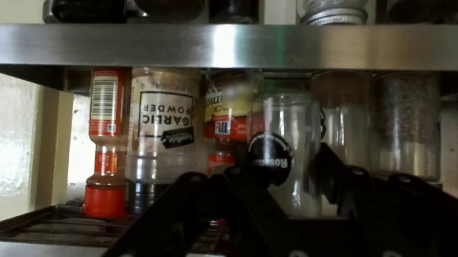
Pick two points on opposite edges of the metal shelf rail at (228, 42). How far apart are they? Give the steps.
Real span ≈ 2.4 cm
Edges: (228, 68), (229, 24)
Span in the image = √((229 - 228)² + (68 - 24)²) = 44 px
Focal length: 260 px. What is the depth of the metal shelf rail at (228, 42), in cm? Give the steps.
Depth = focal length · real span / span in the image = 260 · 2.4 / 44 = 14.2 cm
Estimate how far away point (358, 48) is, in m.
0.14
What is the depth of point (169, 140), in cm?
15.6
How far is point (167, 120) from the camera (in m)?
0.16
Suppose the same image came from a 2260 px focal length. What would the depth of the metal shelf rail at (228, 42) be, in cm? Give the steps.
Depth = focal length · real span / span in the image = 2260 · 2.4 / 44 = 123.3 cm
